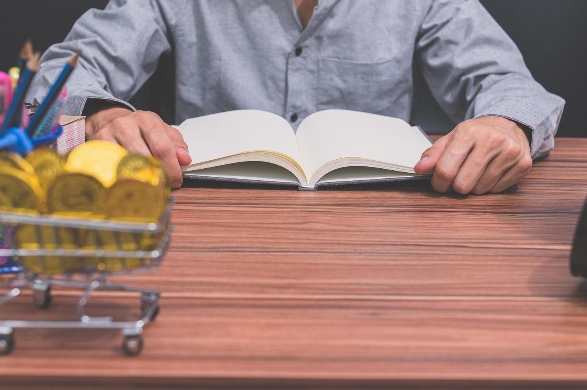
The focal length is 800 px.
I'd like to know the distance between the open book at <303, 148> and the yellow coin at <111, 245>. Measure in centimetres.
Approx. 37.9cm
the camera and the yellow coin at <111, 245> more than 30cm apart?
Yep
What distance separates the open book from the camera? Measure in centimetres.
Approx. 90.3cm
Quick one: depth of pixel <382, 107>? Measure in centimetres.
Approx. 123.5cm
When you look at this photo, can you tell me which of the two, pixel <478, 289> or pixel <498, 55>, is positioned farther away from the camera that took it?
Pixel <498, 55>
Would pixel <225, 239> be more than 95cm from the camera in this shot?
Nope
